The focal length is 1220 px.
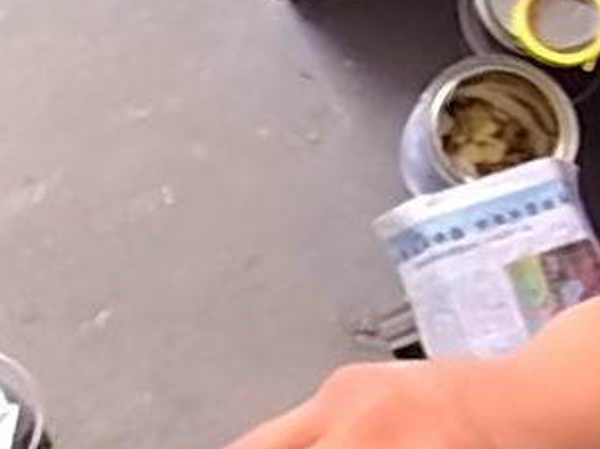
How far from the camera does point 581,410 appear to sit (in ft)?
1.106

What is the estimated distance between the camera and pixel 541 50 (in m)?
1.268

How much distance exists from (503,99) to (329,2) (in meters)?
0.234

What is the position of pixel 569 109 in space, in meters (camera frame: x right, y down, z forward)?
(0.284, -0.121, 1.286)

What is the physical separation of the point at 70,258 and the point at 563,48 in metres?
0.575

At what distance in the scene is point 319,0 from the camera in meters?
1.424

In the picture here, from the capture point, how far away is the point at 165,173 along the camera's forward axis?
136.6 centimetres

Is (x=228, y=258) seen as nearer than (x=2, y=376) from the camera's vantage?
No

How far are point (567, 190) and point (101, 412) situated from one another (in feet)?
1.792

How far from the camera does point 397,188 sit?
1.361 m

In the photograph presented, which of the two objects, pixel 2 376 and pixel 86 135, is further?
pixel 86 135

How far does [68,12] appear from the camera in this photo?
54.72 inches

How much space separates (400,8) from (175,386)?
19.65 inches

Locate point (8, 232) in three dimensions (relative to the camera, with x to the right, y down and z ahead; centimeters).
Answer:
(-31.9, 0.8, 134.1)

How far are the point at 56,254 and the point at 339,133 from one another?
1.124ft

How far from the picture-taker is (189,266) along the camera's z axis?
1.353m

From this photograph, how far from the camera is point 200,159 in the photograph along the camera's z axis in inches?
53.83

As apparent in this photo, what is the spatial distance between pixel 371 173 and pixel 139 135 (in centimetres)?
26.3

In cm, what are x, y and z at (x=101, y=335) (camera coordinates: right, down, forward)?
(-21.6, 12.0, 133.9)

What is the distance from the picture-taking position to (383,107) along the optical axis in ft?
4.574
